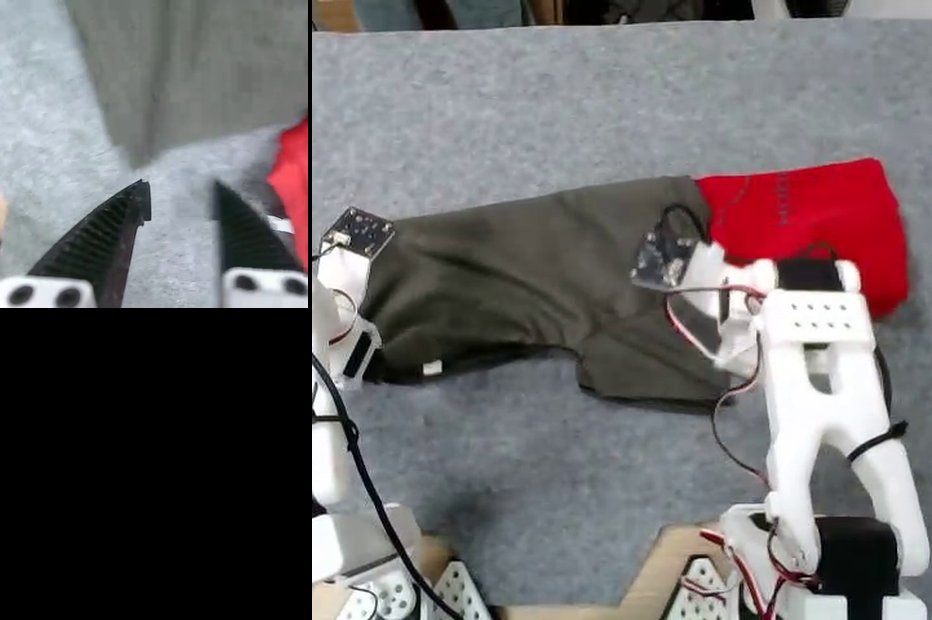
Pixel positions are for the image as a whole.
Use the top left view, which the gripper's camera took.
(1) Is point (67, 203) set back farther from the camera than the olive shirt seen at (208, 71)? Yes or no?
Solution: Yes
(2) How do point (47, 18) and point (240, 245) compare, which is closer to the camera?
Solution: point (240, 245)
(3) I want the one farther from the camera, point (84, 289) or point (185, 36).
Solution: point (185, 36)
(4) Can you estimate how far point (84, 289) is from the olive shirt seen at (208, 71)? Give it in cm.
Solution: 11.2
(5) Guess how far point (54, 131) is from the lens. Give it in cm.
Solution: 15.3
